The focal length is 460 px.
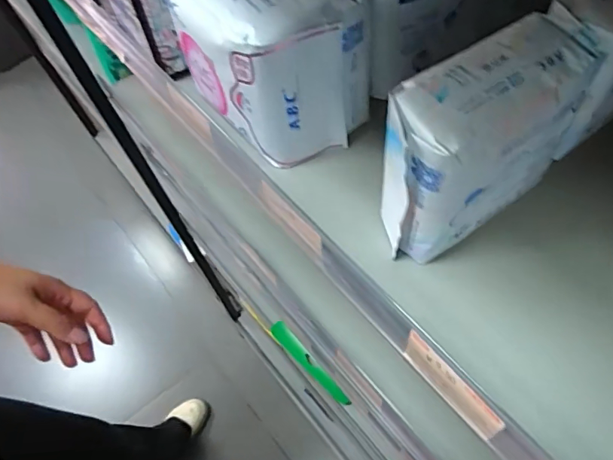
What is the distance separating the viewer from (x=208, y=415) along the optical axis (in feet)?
3.888

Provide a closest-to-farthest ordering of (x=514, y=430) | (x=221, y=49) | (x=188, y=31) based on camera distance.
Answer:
1. (x=514, y=430)
2. (x=221, y=49)
3. (x=188, y=31)

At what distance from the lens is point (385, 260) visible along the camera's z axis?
0.240 metres

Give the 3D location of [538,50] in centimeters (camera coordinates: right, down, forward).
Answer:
(10.2, -7.9, 19.4)

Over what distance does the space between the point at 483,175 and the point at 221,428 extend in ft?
4.146

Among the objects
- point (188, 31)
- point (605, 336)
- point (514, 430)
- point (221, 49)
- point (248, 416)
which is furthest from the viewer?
point (248, 416)

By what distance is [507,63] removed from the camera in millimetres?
191

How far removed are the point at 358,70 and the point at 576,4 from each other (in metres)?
0.114

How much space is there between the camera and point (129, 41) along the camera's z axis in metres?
0.359

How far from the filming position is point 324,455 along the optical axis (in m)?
1.157

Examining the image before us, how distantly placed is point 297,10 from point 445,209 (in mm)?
122

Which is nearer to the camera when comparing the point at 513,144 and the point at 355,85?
the point at 513,144

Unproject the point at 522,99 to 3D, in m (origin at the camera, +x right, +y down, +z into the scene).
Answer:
(0.090, -0.054, 0.182)

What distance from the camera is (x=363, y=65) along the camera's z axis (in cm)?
26.8

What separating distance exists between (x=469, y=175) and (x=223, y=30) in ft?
0.462

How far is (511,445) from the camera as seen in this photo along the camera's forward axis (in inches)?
7.21

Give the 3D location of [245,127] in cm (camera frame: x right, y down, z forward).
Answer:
(-3.4, -6.0, 28.2)

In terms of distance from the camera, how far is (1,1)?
1311mm

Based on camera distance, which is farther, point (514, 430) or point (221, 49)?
point (221, 49)

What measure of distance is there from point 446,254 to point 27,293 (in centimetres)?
35.6

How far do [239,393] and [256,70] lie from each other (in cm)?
122.9

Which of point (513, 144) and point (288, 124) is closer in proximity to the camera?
point (513, 144)

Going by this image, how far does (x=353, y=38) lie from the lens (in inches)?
9.68
